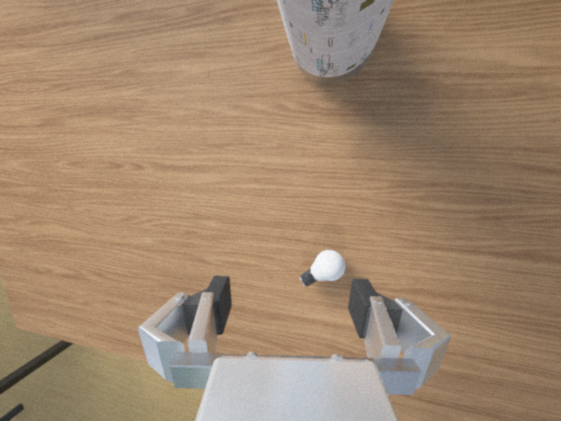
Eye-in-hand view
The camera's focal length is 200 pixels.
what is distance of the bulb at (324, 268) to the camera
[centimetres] 17.8 centimetres
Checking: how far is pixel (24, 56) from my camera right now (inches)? 9.2 inches
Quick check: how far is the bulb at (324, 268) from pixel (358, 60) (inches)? 6.4 inches
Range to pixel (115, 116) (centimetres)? 22.3 centimetres
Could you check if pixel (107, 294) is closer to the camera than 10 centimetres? no
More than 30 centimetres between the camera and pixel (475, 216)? no
